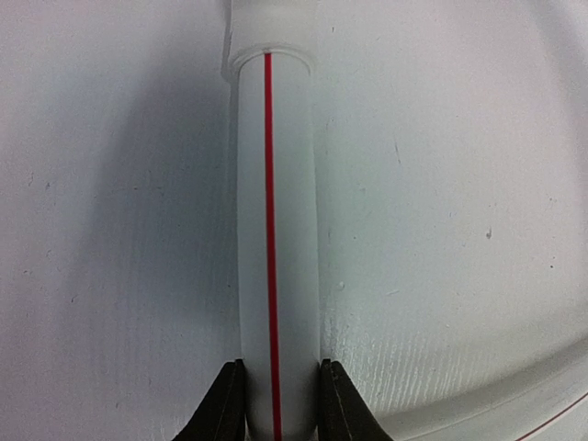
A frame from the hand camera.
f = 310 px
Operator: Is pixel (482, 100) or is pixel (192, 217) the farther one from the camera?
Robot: Pixel (482, 100)
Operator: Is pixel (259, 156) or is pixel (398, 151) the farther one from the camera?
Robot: Pixel (398, 151)
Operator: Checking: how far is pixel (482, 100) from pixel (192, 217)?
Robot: 15.7 cm
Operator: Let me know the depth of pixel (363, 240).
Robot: 12.0 cm
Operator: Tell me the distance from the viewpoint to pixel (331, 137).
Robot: 12.3 cm
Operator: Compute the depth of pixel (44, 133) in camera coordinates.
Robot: 10.7 cm
